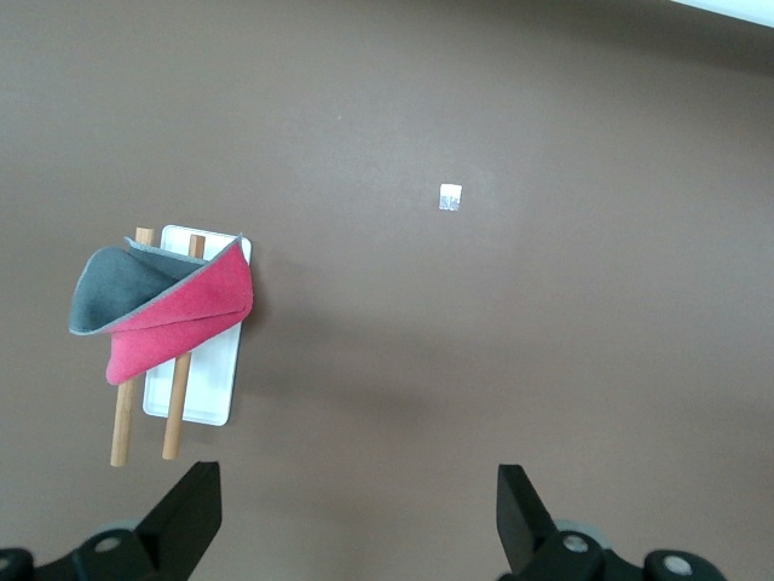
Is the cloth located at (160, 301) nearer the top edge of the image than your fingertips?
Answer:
yes
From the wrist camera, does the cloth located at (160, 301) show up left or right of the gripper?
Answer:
left
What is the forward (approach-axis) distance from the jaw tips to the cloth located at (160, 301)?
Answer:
roughly 27.8cm
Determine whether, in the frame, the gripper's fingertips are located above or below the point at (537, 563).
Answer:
above
